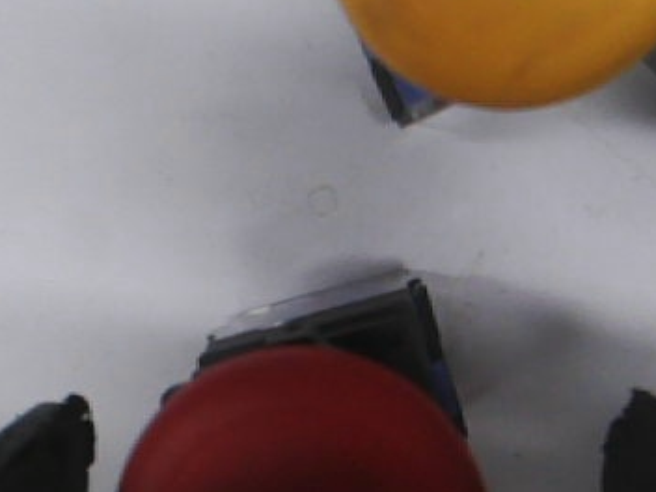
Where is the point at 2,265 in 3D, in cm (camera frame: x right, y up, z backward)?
(-5.9, -0.4, -16.9)

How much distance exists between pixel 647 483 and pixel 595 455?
60 mm

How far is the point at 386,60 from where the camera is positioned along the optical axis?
9.2cm

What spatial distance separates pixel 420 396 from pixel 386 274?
70mm

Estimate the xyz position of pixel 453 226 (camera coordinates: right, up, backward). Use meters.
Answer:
(0.022, 0.003, -0.162)

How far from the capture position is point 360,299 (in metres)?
0.144

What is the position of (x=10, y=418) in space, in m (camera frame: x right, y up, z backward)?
(-0.059, -0.032, -0.172)

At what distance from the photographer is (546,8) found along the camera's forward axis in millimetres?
87

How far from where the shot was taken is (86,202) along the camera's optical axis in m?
0.167

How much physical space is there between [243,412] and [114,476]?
0.090 meters

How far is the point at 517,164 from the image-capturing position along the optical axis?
0.160 m

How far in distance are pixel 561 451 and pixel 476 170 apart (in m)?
0.053

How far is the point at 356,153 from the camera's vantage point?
0.162m

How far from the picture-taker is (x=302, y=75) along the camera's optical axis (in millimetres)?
161

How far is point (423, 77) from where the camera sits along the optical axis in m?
0.090

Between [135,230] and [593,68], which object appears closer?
[593,68]

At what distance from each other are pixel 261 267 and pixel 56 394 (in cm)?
4.5

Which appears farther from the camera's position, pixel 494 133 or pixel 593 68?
pixel 494 133

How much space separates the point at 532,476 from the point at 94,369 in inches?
3.24

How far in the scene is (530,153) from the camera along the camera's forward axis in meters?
0.159
